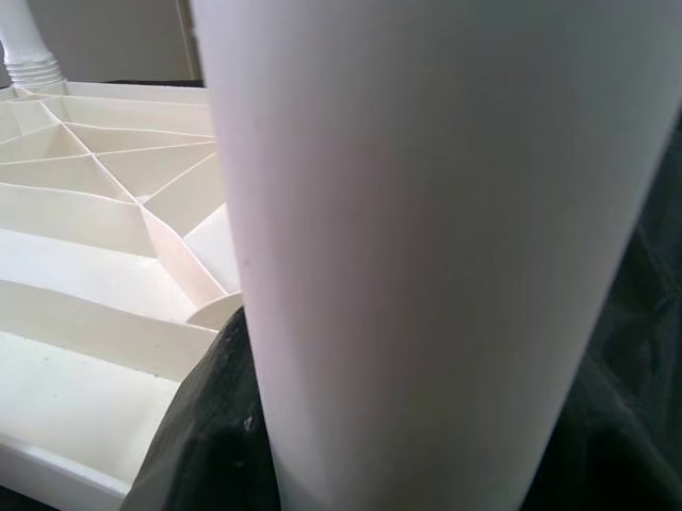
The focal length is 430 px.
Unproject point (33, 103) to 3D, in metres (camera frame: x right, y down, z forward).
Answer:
(-0.234, -0.110, 0.323)

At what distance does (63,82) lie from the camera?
13.80 inches

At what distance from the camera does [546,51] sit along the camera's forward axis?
42mm

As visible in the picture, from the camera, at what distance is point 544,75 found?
0.04 meters

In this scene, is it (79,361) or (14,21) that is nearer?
(79,361)

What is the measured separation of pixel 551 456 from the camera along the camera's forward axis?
6.0cm

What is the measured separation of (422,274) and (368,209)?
0.01 m

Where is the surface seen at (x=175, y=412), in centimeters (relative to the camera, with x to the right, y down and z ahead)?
(-2.4, 2.3, 6.1)

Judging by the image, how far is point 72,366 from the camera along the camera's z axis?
5.74 inches

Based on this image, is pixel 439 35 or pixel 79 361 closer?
pixel 439 35

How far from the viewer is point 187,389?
6.5cm

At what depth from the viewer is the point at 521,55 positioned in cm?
4.2

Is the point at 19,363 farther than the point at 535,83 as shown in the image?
Yes

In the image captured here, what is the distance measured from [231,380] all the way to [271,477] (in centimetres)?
1.5

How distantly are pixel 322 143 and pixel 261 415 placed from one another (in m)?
0.04

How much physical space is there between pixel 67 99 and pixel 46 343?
0.791 ft

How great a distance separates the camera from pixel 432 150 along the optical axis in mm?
46

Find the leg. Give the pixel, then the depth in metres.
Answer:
(426,257), 0.051 metres
